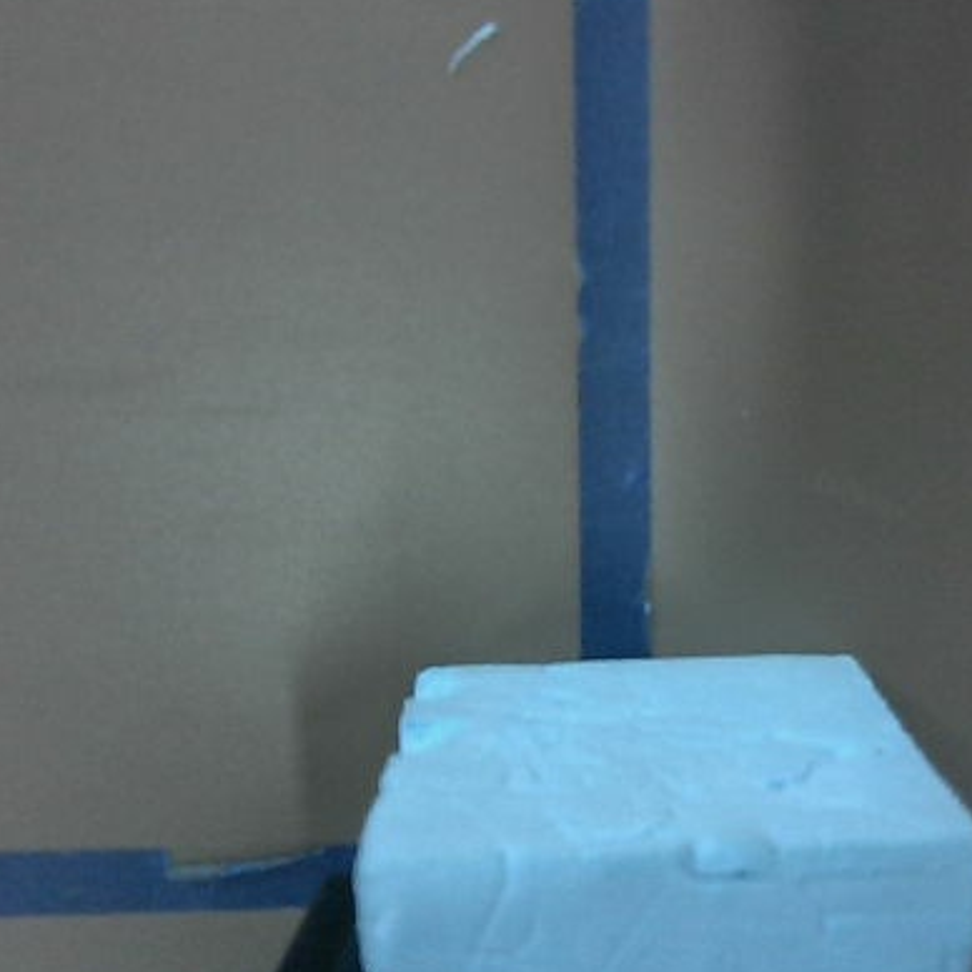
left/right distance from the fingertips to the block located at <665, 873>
left 0.007 metres
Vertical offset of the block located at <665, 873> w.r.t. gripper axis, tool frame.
up 0.027 metres
